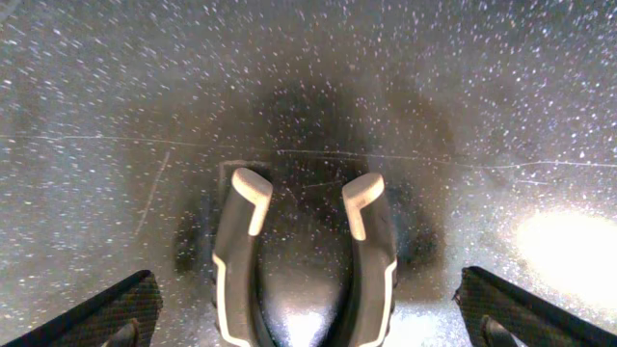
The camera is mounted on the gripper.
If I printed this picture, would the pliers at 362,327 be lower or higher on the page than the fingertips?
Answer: lower
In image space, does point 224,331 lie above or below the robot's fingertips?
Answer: below
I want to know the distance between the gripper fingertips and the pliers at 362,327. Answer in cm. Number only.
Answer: 2.2
